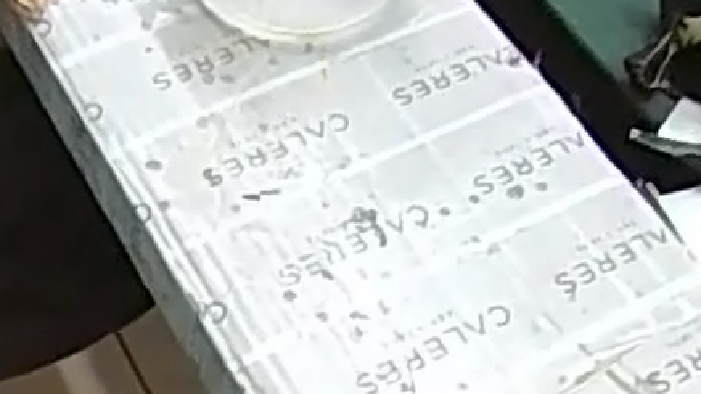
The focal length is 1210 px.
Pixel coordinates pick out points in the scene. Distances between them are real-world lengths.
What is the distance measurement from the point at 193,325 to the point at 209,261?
27 millimetres

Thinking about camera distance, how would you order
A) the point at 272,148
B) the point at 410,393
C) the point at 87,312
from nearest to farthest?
the point at 410,393 → the point at 272,148 → the point at 87,312

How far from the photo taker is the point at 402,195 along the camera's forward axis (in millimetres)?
511

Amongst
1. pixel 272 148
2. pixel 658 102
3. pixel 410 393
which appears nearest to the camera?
pixel 410 393

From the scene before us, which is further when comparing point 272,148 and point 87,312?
point 87,312

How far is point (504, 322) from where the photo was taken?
488 mm

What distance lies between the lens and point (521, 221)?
51.8 cm

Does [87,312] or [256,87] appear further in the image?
[87,312]

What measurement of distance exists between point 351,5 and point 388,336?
15.5cm

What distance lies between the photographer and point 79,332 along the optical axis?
0.70 meters

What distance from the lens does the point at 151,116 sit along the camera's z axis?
20.69 inches

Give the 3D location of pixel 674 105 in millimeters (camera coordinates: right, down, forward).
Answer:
(156, -44, 591)

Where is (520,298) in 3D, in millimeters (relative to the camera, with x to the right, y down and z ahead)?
(69, 41, 495)

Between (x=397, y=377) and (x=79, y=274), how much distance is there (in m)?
0.25

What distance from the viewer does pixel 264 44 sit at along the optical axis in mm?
554

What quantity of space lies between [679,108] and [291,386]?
24.7 cm

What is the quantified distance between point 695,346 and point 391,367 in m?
0.12

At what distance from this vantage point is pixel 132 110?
20.72 inches

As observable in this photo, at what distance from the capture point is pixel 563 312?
495 mm

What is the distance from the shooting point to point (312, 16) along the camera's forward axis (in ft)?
1.77

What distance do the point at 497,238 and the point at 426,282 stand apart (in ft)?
0.13

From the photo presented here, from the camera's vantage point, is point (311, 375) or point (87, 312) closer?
point (311, 375)

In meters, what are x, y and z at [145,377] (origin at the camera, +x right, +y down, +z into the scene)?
(-0.210, 0.184, 1.226)
